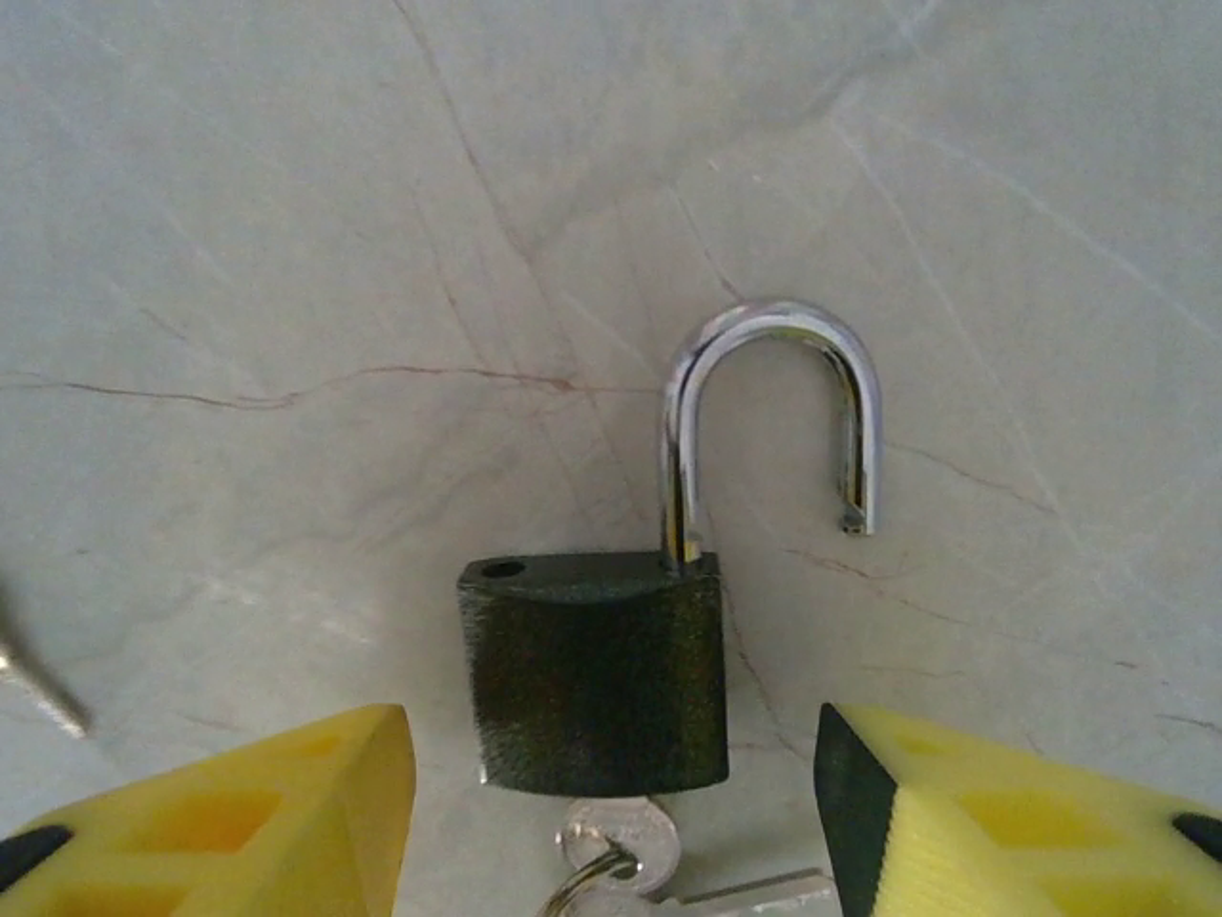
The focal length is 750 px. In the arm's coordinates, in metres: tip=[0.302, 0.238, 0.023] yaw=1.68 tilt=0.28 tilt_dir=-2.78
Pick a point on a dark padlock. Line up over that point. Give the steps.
Dark padlock: at (596, 660)
Going straight down, the gripper lands at: (614, 744)
Error right in the picture ≈ -0.002 m
Error up in the picture ≈ 0.013 m
Picture right, in the arm's axes = (cos(yaw), sin(yaw)) = (cos(1.68), sin(1.68)) = (-0.109, 0.994)
Picture up, in the arm's axes = (-sin(yaw), cos(yaw)) = (-0.994, -0.109)
Move = error right · picture right + error up · picture up = -0.002 · (-0.109, 0.994) + 0.013 · (-0.994, -0.109) = (-0.013, -0.003) m
Target = tip + move = (0.302, 0.238) + (-0.013, -0.003) = (0.289, 0.235) m
Length of the move = √((-0.013)² + (-0.003)²) = 0.013 m
Lined up to begin with (within 0.02 m)? 0.013 < 0.02, so yes
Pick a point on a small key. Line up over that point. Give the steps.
Small key: at (73, 726)
Going straight down, the gripper lands at: (614, 744)
Error right in the picture ≈ -0.082 m
Error up in the picture ≈ -0.007 m (measured parallel to the ground, though from here the point appears above the landing spot)
Picture right, in the arm's axes = (cos(yaw), sin(yaw)) = (cos(1.68), sin(1.68)) = (-0.109, 0.994)
Picture up, in the arm's axes = (-sin(yaw), cos(yaw)) = (-0.994, -0.109)
Move = error right · picture right + error up · picture up = -0.082 · (-0.109, 0.994) + (-0.007) · (-0.994, -0.109) = (0.016, -0.081) m
Target = tip + move = (0.302, 0.238) + (0.016, -0.081) = (0.318, 0.157) m
Length of the move = √(0.016² + (-0.081)²) = 0.083 m
Lined up to begin with (within 0.02 m)? 0.083 ≥ 0.02, so no
